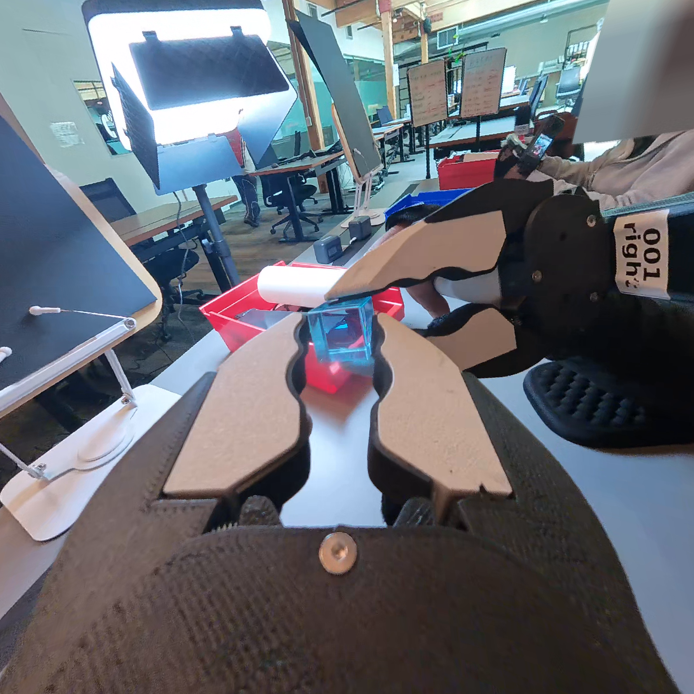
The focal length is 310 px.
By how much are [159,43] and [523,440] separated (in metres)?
0.508

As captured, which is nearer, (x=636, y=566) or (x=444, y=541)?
(x=444, y=541)

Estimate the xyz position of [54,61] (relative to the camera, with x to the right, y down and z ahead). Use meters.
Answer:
(-3.294, -3.211, 3.339)

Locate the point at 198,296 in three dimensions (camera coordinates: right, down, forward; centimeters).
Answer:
(-125.2, -43.5, 258.3)

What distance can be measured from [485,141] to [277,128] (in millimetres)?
2312

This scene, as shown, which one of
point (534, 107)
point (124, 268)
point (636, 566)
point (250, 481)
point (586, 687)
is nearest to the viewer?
point (586, 687)

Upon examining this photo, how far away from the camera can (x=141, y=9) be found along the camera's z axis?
315mm

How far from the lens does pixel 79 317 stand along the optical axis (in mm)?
377

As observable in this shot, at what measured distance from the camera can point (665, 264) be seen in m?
0.139

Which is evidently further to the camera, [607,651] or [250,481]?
[250,481]

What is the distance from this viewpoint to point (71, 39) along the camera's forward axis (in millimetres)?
3434

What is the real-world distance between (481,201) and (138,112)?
0.451 metres

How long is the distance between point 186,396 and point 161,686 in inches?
2.25

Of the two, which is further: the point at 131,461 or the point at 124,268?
the point at 124,268

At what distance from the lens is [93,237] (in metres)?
0.403

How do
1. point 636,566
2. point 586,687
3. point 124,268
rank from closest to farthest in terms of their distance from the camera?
point 586,687, point 636,566, point 124,268

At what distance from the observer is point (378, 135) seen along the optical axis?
4.279 m

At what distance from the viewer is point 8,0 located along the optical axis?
2.971 meters

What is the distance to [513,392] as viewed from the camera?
41.6 centimetres

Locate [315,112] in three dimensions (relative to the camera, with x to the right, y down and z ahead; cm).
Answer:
(-50.9, -362.6, 470.4)

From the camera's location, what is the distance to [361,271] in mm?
139

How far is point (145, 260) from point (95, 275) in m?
1.589

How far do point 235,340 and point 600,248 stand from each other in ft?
1.672
